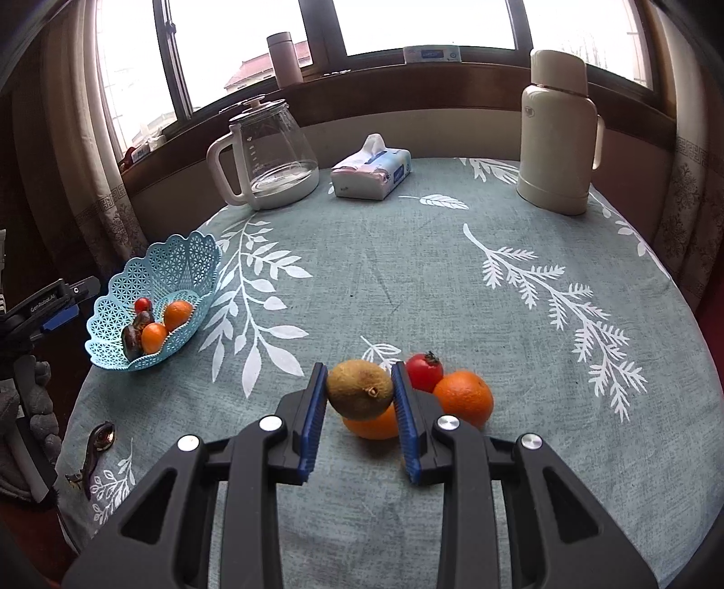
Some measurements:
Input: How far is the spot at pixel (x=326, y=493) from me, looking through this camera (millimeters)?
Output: Around 140 mm.
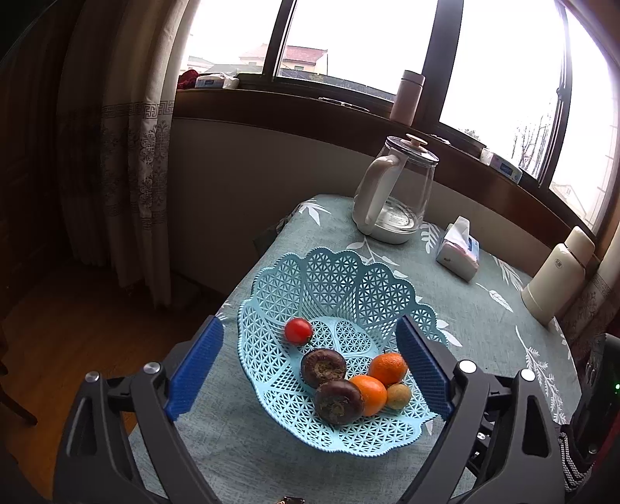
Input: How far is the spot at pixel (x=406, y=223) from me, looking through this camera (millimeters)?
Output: Around 455 mm.
